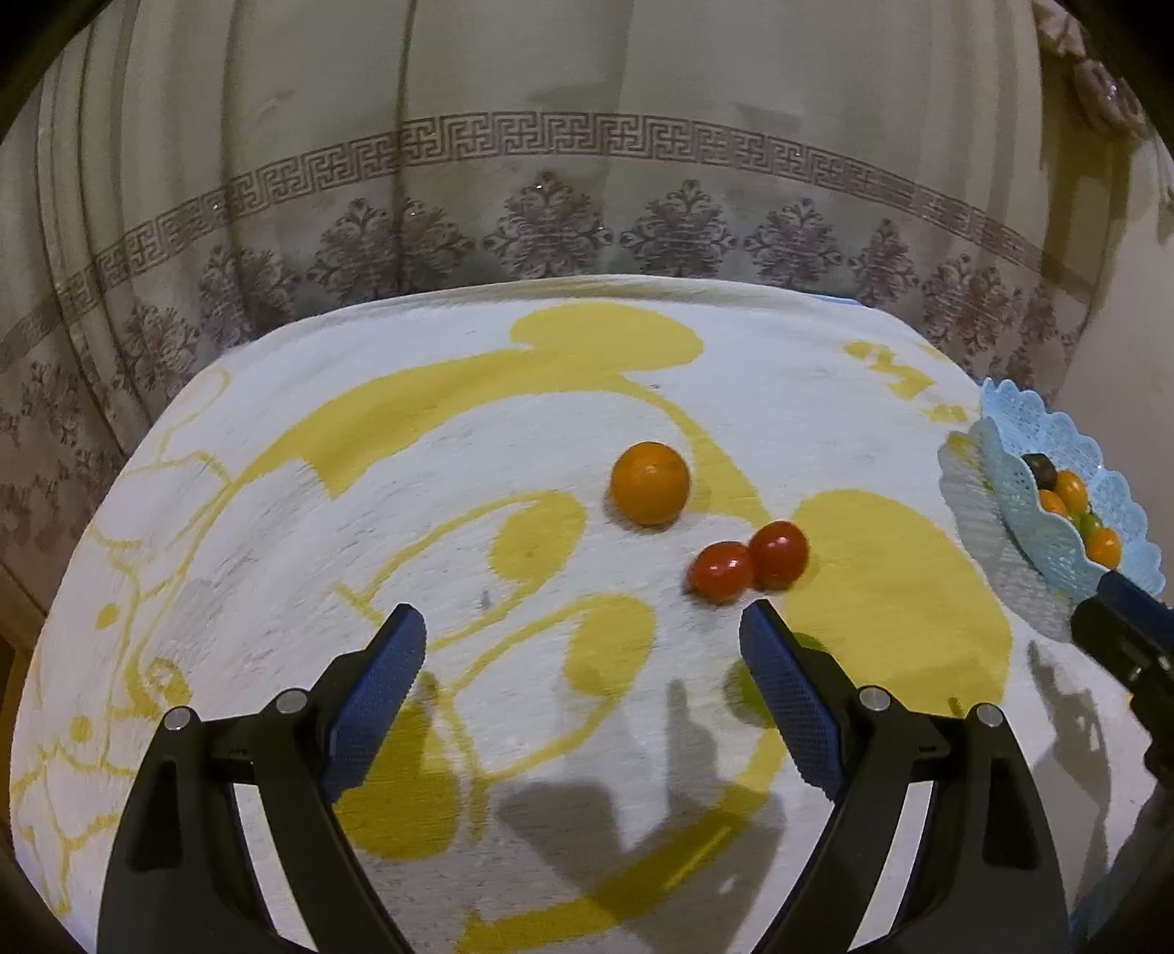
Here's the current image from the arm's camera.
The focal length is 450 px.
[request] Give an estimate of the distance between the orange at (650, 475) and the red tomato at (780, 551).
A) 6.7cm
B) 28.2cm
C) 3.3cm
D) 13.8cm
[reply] A
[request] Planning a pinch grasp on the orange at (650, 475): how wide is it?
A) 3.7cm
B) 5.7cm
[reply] A
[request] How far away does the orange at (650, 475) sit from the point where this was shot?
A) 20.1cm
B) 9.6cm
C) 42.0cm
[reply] A
